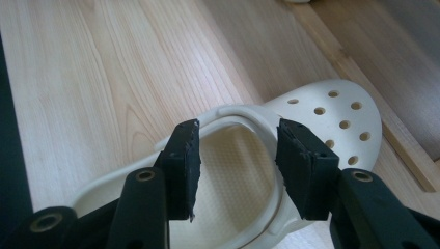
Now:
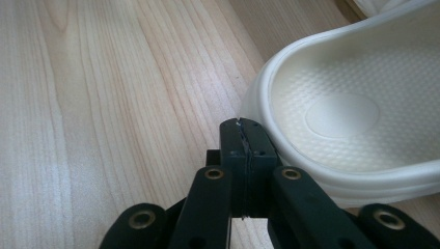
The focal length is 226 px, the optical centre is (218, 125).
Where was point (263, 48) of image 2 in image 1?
[215, 14]
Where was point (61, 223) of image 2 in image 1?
[108, 106]
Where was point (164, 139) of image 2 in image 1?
[159, 65]
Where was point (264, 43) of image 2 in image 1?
[216, 11]
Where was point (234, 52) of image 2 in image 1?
[197, 17]
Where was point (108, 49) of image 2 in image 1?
[121, 17]
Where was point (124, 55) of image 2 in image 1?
[131, 21]
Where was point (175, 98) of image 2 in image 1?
[164, 44]
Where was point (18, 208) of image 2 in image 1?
[85, 99]
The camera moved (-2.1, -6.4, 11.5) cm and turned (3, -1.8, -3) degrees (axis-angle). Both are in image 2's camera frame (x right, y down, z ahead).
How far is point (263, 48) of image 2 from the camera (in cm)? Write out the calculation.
Match in image 1: (215, 14)
Lens distortion: small
With the camera's turn undone = (215, 14) rotated by (-3, 1.8, 3) degrees = (227, 28)
Parallax in x = 227 − 263 = -36 px
Pixels from centre = 227 − 218 = 9 px
Depth = (focal length × move right − pixels from centre × move ahead) ÷ parallax = (226 × (-2.1) − 9 × 11.5) ÷ (-36) = (-474.6 − 103.5) ÷ (-36) = -578.1 ÷ (-36) = 16.1 cm
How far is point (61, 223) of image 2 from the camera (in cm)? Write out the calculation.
Match in image 1: (108, 106)
Lens distortion: small
With the camera's turn undone = (108, 106) rotated by (-3, 1.8, 3) degrees = (118, 113)
Parallax in y = 113 − 223 = -110 px
Pixels from centre = 113 − 125 = -12 px
Depth = (focal length × move down − pixels from centre × move ahead) ÷ parallax = (226 × (-6.4) − (-12) × 11.5) ÷ (-110) = (-1446.4 − (-138)) ÷ (-110) = -1308.4 ÷ (-110) = 11.9 cm
